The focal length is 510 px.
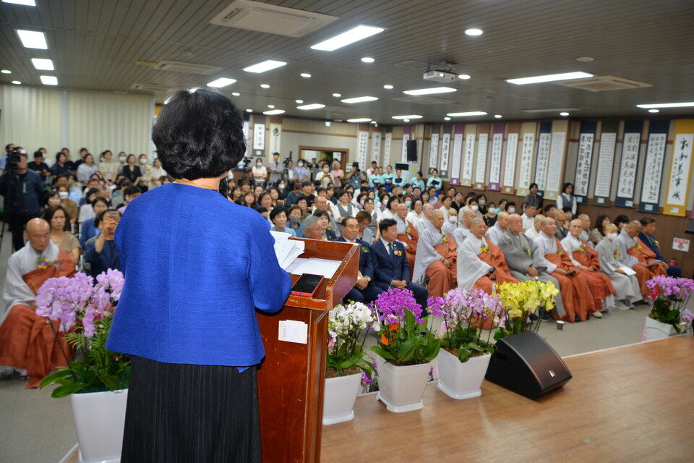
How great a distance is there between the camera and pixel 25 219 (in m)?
6.95

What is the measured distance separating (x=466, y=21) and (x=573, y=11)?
2.82 ft

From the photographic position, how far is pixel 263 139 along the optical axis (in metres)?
16.4

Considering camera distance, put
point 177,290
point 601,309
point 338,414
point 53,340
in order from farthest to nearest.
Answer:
1. point 601,309
2. point 53,340
3. point 338,414
4. point 177,290

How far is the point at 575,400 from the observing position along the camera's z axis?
2.86 meters

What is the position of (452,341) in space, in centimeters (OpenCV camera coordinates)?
(58, 60, 281)

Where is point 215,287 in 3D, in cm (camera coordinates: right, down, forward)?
(-30, 13, 116)

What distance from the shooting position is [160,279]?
1172 millimetres

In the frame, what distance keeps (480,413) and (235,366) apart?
1.80 metres

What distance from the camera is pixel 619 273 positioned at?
7.00m

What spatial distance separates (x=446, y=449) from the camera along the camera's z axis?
2275mm

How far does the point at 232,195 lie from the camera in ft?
26.6

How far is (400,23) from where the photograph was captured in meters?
4.61

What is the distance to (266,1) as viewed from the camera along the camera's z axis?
4.14 m

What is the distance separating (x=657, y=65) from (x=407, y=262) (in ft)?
11.2

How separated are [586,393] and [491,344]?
0.64m

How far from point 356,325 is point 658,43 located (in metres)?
4.19

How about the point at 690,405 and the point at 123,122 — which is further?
the point at 123,122

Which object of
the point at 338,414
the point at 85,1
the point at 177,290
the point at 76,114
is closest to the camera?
the point at 177,290

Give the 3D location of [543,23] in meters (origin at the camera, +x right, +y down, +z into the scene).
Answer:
(1.64, -1.74, 4.29)

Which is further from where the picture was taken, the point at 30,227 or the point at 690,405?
the point at 30,227

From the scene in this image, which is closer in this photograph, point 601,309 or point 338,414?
point 338,414

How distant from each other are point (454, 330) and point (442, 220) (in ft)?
12.2
